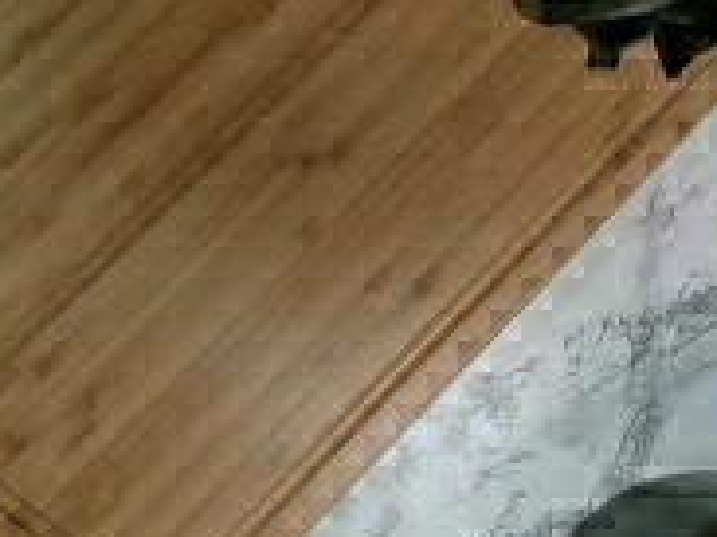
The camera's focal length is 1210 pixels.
Compute the norm of the vector from the spot at pixel (362, 264) to the bamboo cutting board at (146, 221).
=> 3.6 inches.
In this picture, how far from the camera is the bamboo cutting board at (146, 221)?
=> 20.1 inches.
From the camera, how far is the spot at pixel (515, 452)?
=> 20.2 inches.
Depth estimate for the spot at pixel (660, 499), please.
=> 18.4 inches.
What's the distance to the spot at pixel (362, 264) from the camera position?
=> 20.0 inches.
